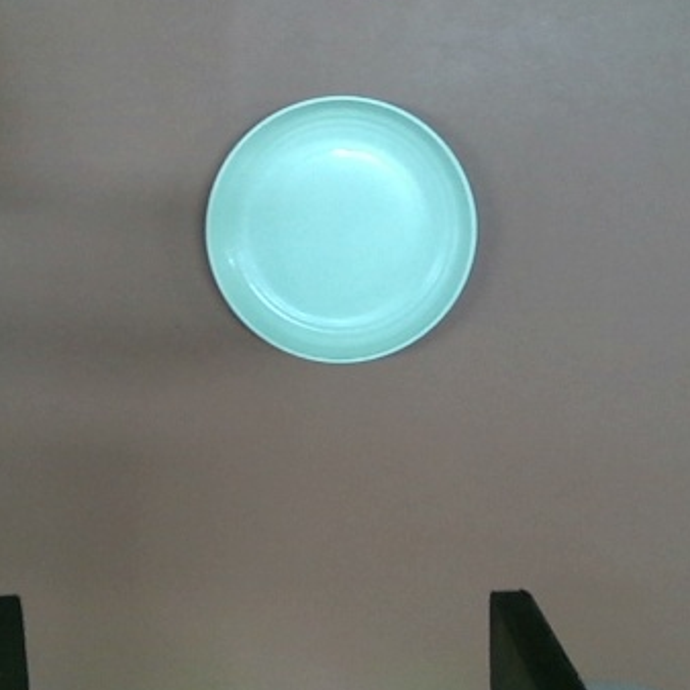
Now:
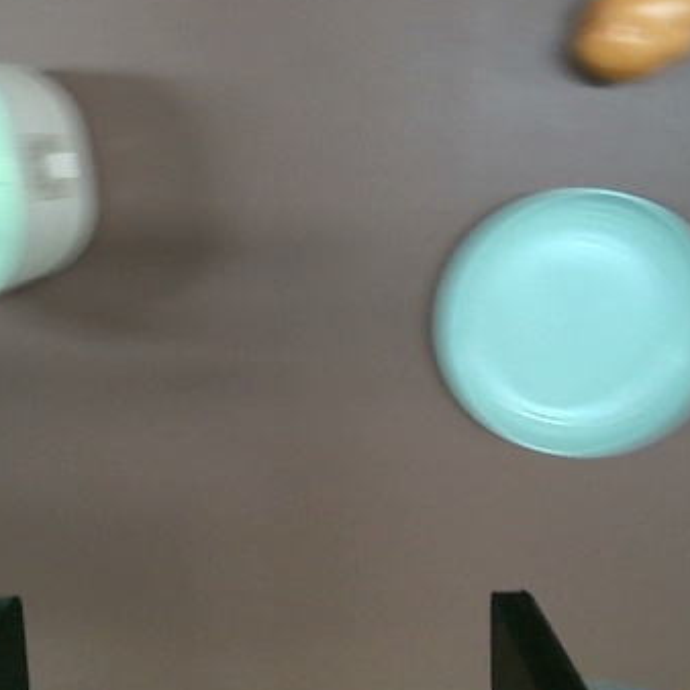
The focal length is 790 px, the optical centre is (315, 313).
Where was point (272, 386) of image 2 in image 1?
[47, 294]
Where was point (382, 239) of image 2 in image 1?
[152, 145]
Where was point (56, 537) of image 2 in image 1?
out of view
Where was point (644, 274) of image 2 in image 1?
[405, 185]
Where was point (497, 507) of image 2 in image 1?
[272, 414]
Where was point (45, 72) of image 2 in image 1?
out of view
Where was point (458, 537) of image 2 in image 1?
[236, 444]
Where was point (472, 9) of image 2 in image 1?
out of view
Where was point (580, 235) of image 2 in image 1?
[344, 144]
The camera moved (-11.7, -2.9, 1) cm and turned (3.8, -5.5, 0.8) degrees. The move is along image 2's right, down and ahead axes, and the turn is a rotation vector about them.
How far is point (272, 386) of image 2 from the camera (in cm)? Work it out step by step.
In image 1: (47, 294)
Lens distortion: small
Corrected for the turn = (47, 294) rotated by (-3.8, 5.5, -0.8) degrees = (129, 349)
Parallax in x = 129 − 272 = -143 px
Pixels from centre = 129 − 315 = -186 px
Depth = (focal length × move right − pixels from centre × move ahead) ÷ parallax = (790 × (-11.7) − (-186) × 1) ÷ (-143) = (-9243 − (-186)) ÷ (-143) = -9057 ÷ (-143) = 63.3 cm
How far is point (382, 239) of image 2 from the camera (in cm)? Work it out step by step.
In image 1: (152, 145)
Lens distortion: small
Corrected for the turn = (152, 145) rotated by (-3.8, 5.5, -0.8) degrees = (229, 203)
Parallax in x = 229 − 382 = -153 px
Pixels from centre = 229 − 315 = -86 px
Depth = (focal length × move right − pixels from centre × move ahead) ÷ parallax = (790 × (-11.7) − (-86) × 1) ÷ (-153) = (-9243 − (-86)) ÷ (-153) = -9157 ÷ (-153) = 59.8 cm
